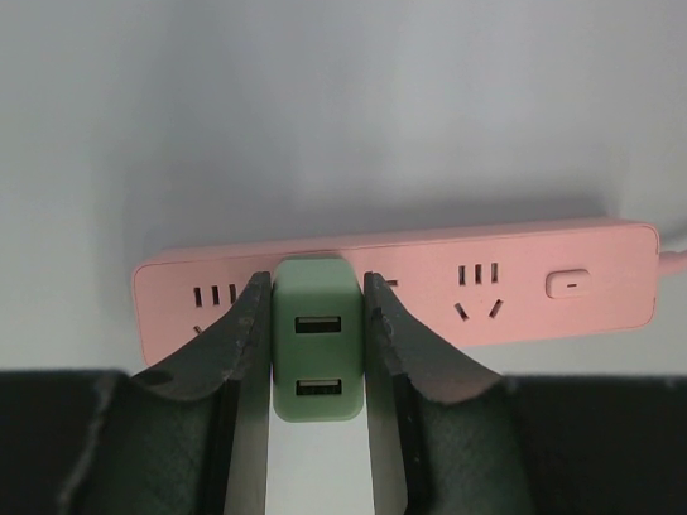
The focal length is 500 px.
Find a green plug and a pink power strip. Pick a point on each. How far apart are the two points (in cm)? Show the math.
Green plug: at (316, 289), depth ≈ 12.2 cm
Pink power strip: at (577, 277), depth ≈ 18.6 cm
Offset across the image ≈ 9.8 cm
Depth offset = 18.6 - 12.2 = 6.4 cm
Distance = √(offset across the image² + depth offset²) = √(9.8² + 6.4²) = 11.7 cm
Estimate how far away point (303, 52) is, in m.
0.191
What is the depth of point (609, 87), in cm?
20.3
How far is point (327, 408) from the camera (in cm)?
12.6
